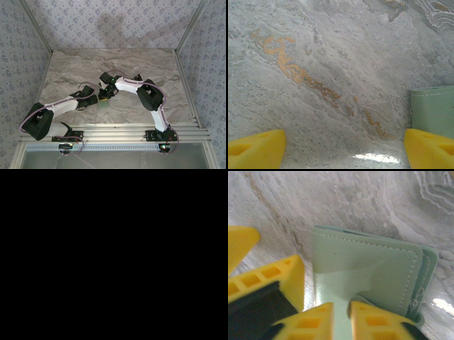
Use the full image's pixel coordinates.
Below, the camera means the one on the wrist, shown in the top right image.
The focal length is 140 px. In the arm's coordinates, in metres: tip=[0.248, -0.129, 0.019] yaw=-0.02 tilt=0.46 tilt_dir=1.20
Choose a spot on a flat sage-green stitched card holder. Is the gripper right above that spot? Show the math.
Flat sage-green stitched card holder: at (434, 109)
Going straight down, the gripper lands at: (343, 132)
Gap right in the image ≈ 0.060 m
Gap up in the image ≈ 0.017 m
Image right, in the arm's axes = (cos(yaw), sin(yaw)) = (cos(-0.02), sin(-0.02)) = (1.000, -0.020)
Image up, in the arm's axes = (-sin(yaw), cos(yaw)) = (0.020, 1.000)
Move = gap right × image right + gap up × image up = 0.060 × (1.000, -0.020) + 0.017 × (0.020, 1.000) = (0.060, 0.016) m
Goal = tip + move = (0.248, -0.129) + (0.060, 0.016) = (0.308, -0.113) m
Distance to move = √(0.060² + 0.016²) = 0.062 m
Lined up (within 0.02 m)? 0.062 ≥ 0.02, so no
